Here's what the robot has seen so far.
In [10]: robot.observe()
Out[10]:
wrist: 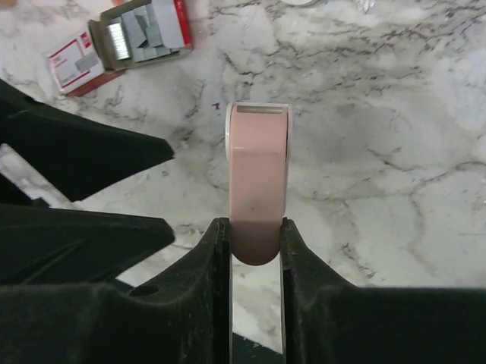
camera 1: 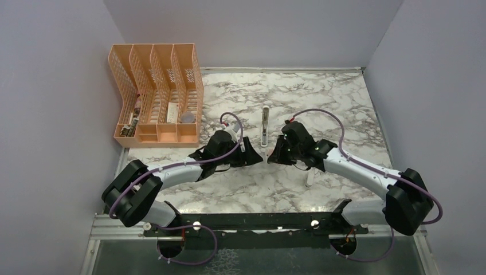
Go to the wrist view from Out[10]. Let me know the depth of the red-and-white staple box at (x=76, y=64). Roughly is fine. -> 278 millimetres
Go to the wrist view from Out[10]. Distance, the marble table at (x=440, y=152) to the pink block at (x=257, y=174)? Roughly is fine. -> 111 millimetres
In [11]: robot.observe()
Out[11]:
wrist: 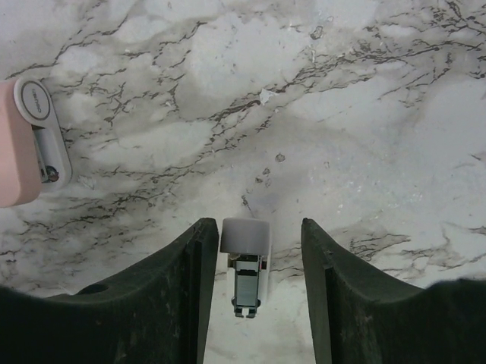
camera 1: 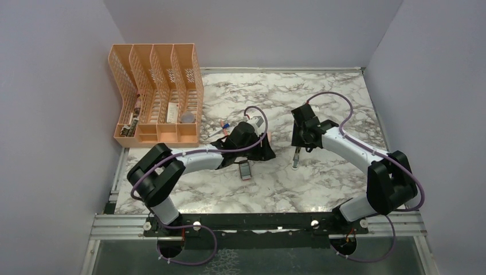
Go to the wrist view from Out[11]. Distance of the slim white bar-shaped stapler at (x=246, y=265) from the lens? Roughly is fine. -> 205 millimetres
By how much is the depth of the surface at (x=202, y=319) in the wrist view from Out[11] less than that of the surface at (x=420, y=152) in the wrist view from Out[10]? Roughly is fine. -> 62 millimetres
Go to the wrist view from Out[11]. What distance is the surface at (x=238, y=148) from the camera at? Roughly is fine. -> 199 millimetres
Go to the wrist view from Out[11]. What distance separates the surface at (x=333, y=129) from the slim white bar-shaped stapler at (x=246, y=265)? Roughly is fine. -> 99 millimetres
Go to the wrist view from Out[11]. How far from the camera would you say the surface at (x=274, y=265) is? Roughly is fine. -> 221 millimetres
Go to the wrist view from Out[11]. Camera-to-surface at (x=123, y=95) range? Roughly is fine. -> 195 millimetres
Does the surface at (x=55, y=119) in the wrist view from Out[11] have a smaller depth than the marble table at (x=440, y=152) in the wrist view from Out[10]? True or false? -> False
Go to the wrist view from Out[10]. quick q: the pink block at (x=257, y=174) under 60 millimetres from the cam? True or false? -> False
